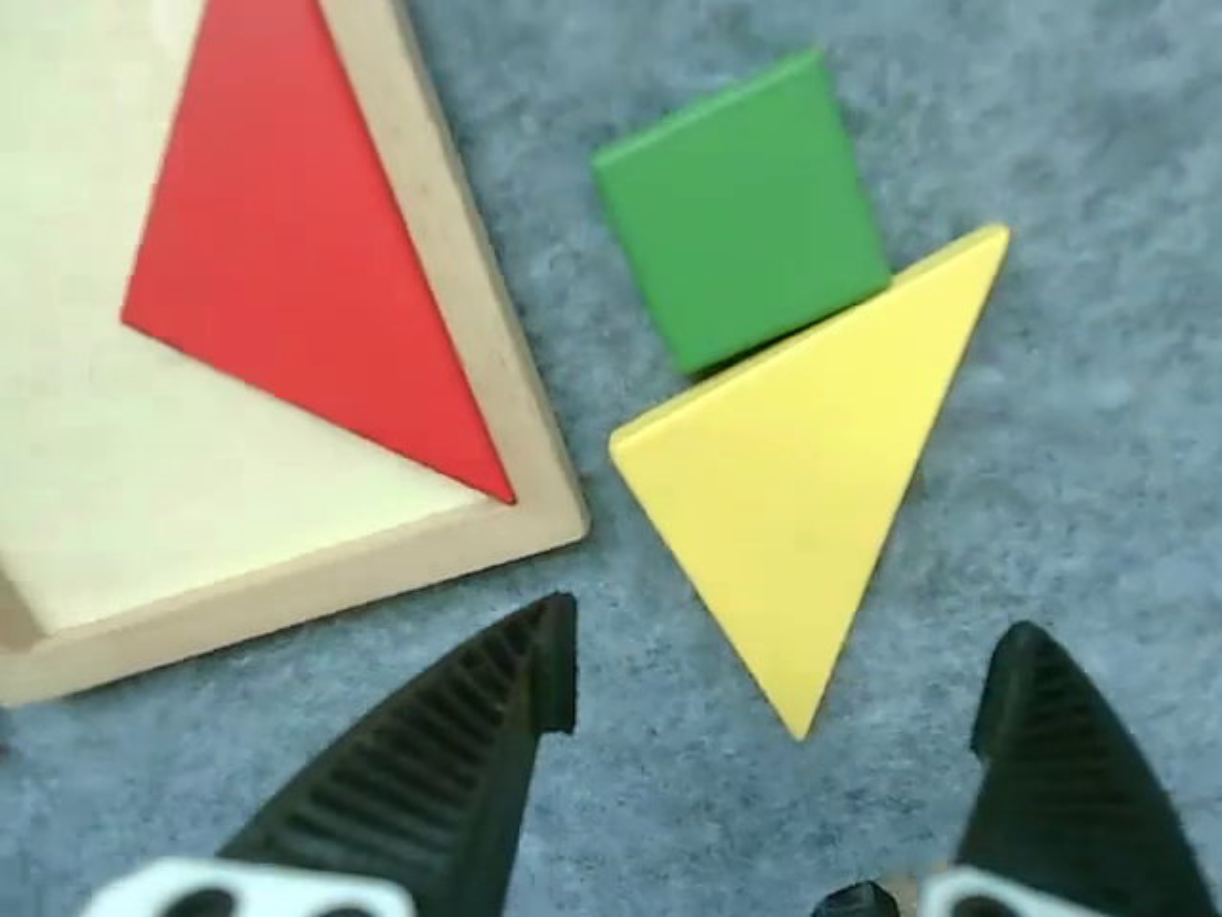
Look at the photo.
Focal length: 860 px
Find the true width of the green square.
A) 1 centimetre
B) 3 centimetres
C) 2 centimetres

B)

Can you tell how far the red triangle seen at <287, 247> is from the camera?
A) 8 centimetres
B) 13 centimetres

B)

